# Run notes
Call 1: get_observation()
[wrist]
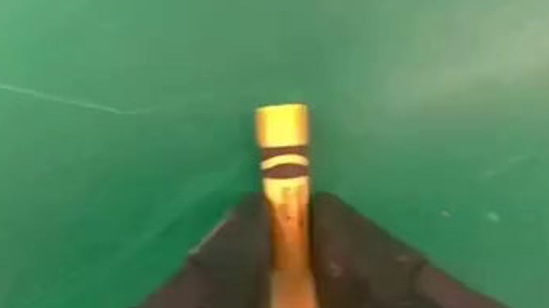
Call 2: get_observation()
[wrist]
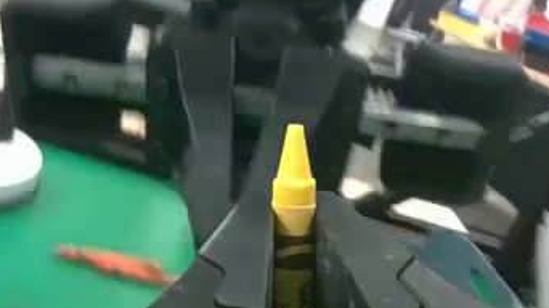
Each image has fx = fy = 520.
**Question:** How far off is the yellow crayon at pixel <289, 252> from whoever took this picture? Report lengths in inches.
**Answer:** 3.7

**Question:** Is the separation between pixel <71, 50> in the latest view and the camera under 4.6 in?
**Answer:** no

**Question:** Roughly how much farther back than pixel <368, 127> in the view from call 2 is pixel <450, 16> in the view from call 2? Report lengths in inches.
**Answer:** 114.9

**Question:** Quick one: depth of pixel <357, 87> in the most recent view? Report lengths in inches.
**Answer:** 6.9

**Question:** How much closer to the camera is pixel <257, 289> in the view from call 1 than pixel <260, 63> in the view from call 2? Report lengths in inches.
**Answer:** 4.8

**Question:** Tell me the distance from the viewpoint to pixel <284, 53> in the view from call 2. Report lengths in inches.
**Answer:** 6.9

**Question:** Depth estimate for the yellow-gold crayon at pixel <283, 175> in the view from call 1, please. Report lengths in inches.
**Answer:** 4.0

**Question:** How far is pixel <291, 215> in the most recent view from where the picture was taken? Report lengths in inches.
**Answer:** 3.7

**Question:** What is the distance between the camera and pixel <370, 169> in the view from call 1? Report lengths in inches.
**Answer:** 4.1

